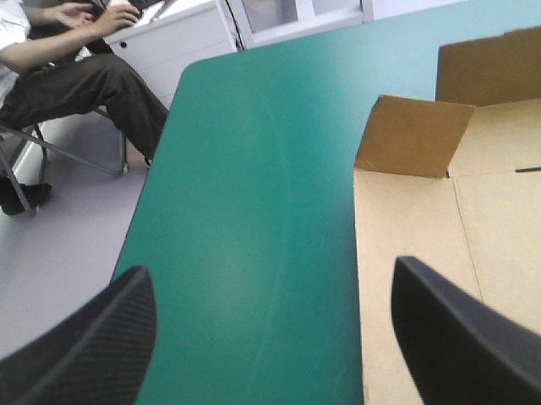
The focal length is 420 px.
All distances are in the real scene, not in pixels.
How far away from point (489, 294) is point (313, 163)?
0.22 meters

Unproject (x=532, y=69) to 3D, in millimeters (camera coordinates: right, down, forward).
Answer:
(276, -117, 441)

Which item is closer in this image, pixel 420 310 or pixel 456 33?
pixel 420 310

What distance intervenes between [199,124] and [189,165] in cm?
8.2

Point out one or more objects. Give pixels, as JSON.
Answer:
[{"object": "box", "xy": [423, 252]}]

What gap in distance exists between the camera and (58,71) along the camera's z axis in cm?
133.3

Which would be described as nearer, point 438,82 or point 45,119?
point 438,82

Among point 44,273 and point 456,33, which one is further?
point 44,273

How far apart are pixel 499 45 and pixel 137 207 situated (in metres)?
0.43

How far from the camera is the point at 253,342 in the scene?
0.36 m

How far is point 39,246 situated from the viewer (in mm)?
1550

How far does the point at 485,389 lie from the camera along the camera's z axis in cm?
7.3

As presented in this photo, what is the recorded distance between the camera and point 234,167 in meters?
0.51

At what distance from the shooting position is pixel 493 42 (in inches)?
16.64

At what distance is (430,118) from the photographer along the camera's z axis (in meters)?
0.38

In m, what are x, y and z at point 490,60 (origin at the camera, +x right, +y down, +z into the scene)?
(0.231, -0.126, 0.436)

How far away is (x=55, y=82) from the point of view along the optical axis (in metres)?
1.33
